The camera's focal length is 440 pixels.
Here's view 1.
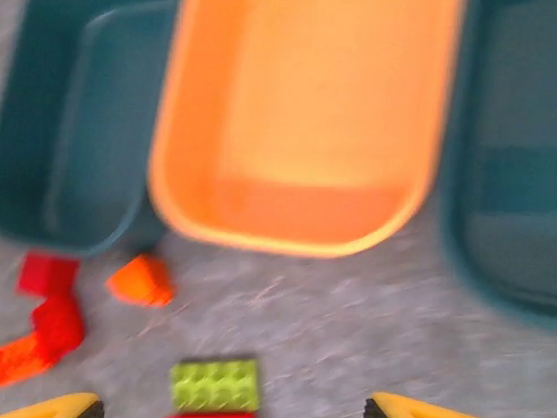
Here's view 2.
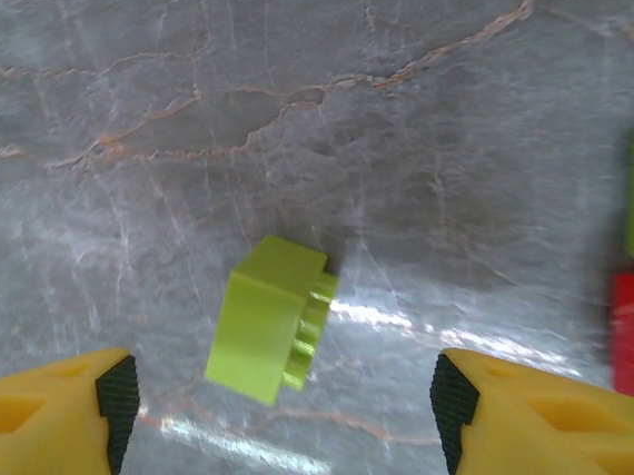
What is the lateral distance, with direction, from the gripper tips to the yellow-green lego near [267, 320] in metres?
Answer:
0.004 metres left.
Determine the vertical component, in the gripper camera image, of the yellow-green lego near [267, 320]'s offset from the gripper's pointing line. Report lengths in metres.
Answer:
0.003 metres up.
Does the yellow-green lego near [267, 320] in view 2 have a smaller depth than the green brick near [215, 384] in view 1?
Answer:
Yep.
